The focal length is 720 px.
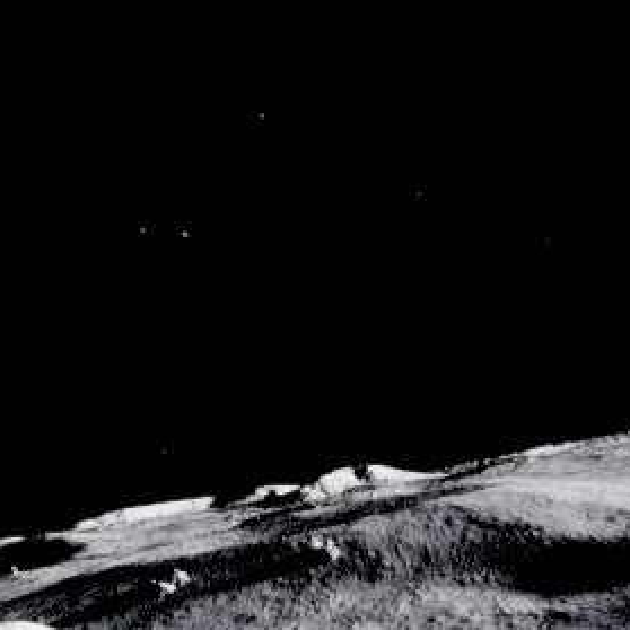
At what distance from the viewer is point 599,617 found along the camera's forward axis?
5895cm

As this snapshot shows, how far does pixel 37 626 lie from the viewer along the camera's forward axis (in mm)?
37996

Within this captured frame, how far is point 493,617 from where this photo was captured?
2717 inches

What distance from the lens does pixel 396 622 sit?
74.0 m

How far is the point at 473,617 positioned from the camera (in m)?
70.4
